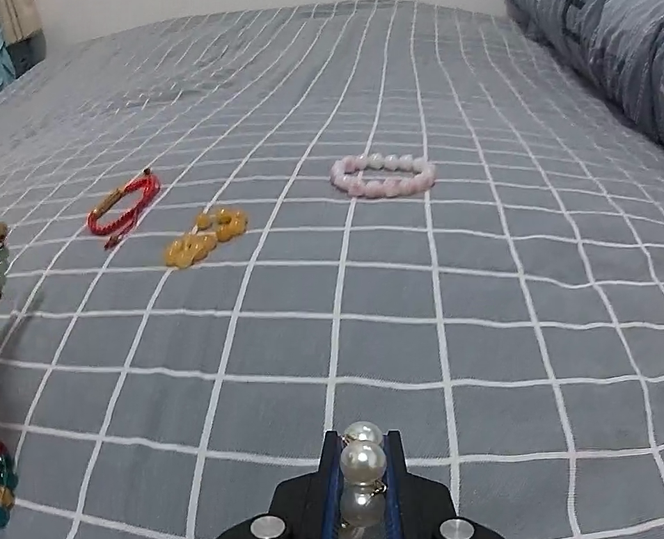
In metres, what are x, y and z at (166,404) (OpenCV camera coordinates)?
(-0.073, 0.055, 0.169)

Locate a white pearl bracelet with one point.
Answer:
[364, 460]

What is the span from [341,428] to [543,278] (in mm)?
144

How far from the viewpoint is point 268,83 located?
60.4 cm

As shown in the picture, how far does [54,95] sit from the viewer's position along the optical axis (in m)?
0.770

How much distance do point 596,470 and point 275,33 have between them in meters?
0.987

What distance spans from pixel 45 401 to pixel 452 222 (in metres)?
0.252

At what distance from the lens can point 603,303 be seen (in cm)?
20.3

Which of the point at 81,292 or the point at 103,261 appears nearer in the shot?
the point at 81,292

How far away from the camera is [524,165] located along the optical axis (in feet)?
1.106

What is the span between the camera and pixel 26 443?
0.151m

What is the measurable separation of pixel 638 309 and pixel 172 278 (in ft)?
0.868

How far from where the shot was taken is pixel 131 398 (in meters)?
0.171

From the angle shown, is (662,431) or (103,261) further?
(103,261)

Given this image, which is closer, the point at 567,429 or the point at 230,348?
the point at 567,429

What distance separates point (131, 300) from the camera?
0.220 meters

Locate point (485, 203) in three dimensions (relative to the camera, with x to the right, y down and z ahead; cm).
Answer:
(10.4, -4.8, 28.2)

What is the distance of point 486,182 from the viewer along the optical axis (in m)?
0.309
